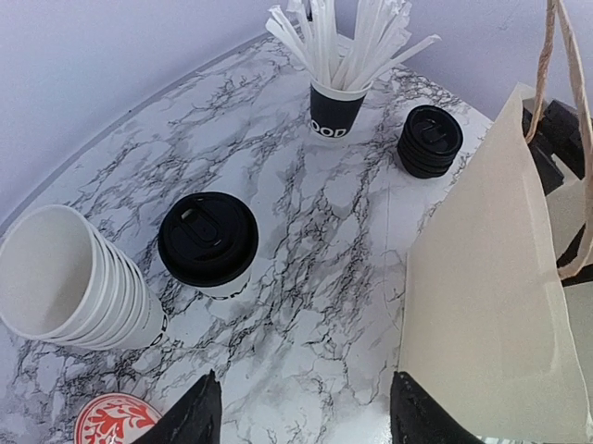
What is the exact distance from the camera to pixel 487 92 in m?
0.591

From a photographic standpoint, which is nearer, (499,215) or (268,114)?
(499,215)

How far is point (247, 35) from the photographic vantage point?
597 millimetres

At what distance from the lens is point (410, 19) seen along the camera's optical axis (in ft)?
1.913

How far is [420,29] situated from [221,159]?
1.808ft

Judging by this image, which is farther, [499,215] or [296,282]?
[296,282]

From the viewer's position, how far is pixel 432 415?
0.064 meters

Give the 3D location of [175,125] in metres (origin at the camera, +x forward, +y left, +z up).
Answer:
(0.461, 0.206, 0.167)

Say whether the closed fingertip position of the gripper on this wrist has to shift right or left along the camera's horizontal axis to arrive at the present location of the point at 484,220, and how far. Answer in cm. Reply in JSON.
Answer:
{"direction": "right", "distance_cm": 11.8}

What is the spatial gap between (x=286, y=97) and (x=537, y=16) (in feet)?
1.759

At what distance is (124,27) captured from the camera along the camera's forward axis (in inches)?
14.37

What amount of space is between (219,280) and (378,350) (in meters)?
0.203

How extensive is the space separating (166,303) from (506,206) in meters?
0.344

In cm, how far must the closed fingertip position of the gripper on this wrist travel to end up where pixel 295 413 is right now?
24.7

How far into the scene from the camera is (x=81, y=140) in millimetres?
430

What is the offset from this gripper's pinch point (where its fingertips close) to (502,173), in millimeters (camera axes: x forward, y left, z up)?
(69, -121, 87)

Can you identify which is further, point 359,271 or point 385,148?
point 385,148

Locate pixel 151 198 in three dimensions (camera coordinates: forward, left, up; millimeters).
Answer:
(395, 207, 41)

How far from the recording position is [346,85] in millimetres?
386

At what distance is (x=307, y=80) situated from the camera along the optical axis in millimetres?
540

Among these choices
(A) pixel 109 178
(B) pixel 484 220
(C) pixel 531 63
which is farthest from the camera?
(C) pixel 531 63

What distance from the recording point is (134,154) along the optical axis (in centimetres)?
42.7

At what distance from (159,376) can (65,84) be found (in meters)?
0.432

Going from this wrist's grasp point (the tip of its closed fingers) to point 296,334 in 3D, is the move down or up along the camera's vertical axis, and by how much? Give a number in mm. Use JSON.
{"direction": "down", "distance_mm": 65}

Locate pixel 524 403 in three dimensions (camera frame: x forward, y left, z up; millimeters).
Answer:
(103, -102, -80)

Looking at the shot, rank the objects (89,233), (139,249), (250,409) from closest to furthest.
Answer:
(89,233)
(250,409)
(139,249)

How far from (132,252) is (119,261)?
0.575 ft
